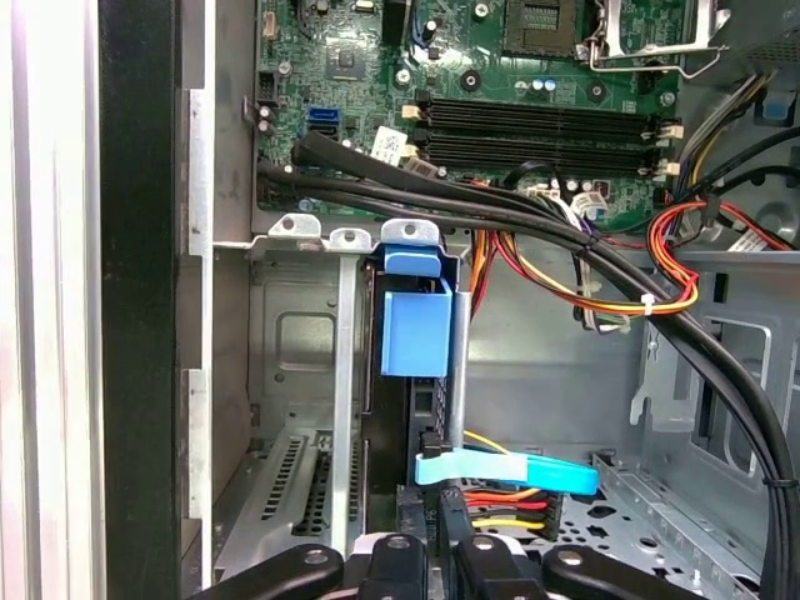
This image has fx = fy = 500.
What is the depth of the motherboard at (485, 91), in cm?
28.2
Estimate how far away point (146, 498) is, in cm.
13.5
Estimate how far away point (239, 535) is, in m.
0.188
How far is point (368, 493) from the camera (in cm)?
16.2
